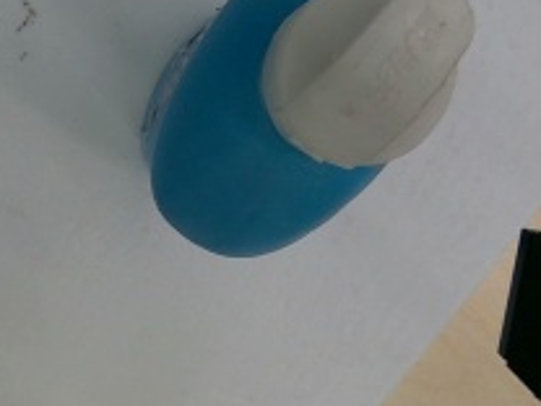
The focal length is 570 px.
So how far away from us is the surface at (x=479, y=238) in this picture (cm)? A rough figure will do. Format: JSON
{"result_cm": 34}
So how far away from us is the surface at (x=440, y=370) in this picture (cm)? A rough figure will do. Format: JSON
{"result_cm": 37}
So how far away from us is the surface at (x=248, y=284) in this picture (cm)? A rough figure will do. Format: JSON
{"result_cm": 31}
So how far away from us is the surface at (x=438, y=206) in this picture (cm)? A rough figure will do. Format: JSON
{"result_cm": 33}
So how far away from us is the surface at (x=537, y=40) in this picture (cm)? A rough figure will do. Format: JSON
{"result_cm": 32}
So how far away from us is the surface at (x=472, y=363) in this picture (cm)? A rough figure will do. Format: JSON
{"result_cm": 37}
